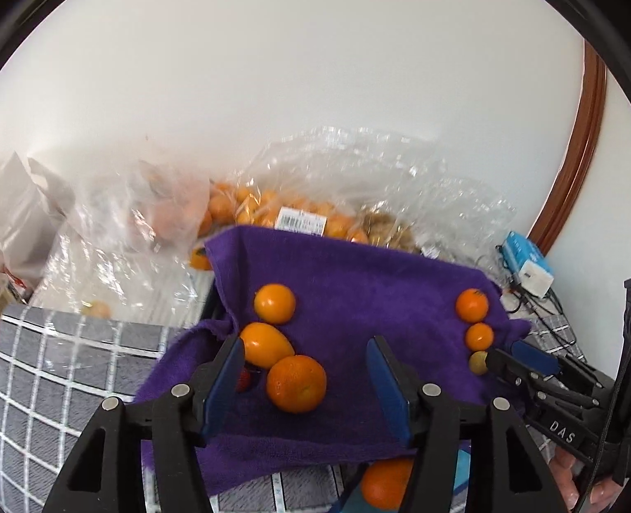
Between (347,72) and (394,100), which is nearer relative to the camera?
(347,72)

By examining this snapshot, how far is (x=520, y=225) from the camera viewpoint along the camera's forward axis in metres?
0.486

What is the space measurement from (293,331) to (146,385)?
0.125m

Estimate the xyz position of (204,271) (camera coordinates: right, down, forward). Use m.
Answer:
(-0.112, 0.014, 0.240)

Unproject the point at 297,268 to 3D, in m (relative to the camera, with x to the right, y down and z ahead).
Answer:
(-0.018, 0.012, 0.259)

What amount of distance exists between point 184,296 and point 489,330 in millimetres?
298

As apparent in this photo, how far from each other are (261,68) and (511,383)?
0.425 meters

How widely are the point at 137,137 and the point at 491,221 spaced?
1.907ft

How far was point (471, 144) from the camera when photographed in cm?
35.9

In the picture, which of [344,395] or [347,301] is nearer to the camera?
[344,395]

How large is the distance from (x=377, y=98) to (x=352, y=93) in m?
0.039

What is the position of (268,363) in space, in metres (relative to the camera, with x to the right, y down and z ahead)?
(-0.032, 0.072, 0.159)

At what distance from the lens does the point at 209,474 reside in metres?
0.089

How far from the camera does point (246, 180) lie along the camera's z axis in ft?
0.954

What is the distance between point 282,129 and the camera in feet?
1.066

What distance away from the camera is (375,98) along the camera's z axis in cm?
30.9

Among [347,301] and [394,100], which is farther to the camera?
[394,100]

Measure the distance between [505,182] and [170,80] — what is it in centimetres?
62.5

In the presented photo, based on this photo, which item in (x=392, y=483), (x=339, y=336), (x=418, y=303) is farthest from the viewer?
(x=418, y=303)

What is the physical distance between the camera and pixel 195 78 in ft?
0.837

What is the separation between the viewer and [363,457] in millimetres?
112

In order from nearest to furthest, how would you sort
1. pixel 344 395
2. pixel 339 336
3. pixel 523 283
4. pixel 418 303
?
pixel 344 395
pixel 339 336
pixel 418 303
pixel 523 283

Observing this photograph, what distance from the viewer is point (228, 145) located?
1.074ft
